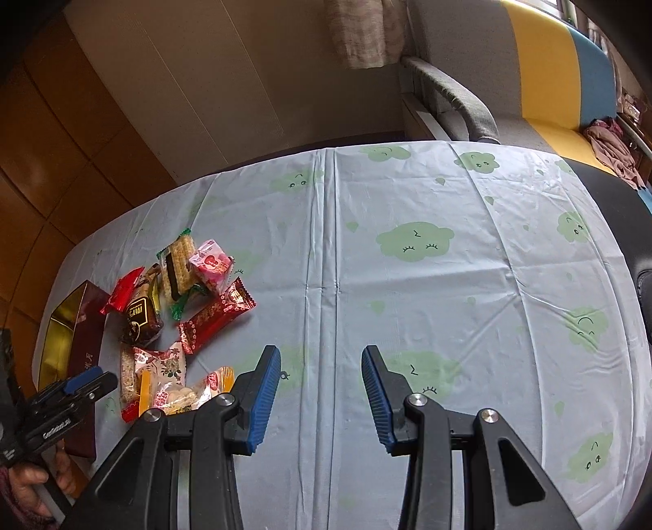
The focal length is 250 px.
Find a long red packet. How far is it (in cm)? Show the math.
Pixel: (234, 302)
Endpoints: (205, 306), (222, 328)
Size in pixels = sqrt((222 - 205)^2 + (328 - 306)^2) = 28 px
Physical size ≈ 2.4 cm
Distance = focal length * physical size / size in pixels = 250 * 2.4 / 28 = 21.4 cm
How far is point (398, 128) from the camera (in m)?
1.018
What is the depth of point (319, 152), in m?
0.314
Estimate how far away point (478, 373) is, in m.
0.146
